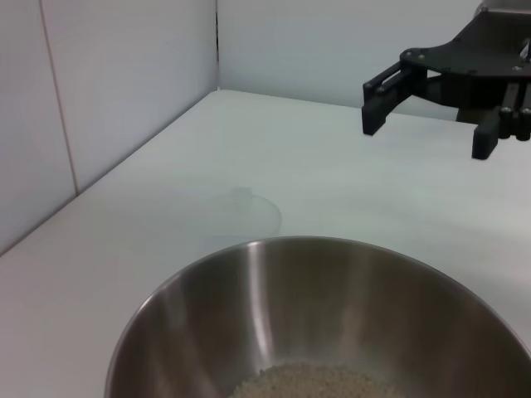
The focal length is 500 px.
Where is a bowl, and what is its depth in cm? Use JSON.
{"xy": [260, 304], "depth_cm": 35.0}
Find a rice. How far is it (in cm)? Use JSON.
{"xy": [294, 381], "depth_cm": 35.0}
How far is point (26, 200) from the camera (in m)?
0.492
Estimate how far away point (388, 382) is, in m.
0.345
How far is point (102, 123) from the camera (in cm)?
58.0
